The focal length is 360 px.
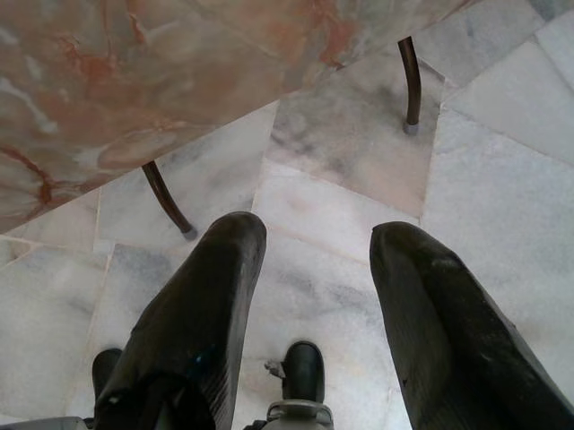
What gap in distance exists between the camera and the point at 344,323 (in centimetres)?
63.9

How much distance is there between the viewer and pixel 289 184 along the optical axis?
700mm

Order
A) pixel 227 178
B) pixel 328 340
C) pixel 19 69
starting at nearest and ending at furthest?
pixel 19 69 < pixel 328 340 < pixel 227 178

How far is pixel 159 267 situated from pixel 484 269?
61.0cm

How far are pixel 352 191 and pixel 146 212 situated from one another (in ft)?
1.333

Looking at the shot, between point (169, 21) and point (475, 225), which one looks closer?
point (169, 21)

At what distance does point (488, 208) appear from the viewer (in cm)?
67.2

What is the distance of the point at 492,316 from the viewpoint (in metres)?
0.060

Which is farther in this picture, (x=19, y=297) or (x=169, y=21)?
(x=19, y=297)

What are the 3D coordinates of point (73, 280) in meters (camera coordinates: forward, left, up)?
(0.694, 0.412, -0.142)

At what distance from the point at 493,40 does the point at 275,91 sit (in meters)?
0.564

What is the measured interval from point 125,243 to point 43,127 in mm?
392

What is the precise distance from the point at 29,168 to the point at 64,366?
455 millimetres

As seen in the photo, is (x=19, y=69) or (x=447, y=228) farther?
(x=447, y=228)

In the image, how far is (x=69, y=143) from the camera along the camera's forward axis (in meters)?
0.382

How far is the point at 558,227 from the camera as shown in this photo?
0.658 meters

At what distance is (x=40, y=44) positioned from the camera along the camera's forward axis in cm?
27.3

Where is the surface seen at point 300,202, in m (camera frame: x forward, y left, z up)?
(0.692, -0.030, 0.012)

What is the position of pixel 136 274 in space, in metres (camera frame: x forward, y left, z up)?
(0.686, 0.285, -0.128)

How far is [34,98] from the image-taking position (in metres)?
0.312

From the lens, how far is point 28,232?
72.3cm

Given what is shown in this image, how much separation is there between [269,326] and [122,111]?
441mm

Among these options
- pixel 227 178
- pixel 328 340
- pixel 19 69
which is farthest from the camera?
pixel 227 178
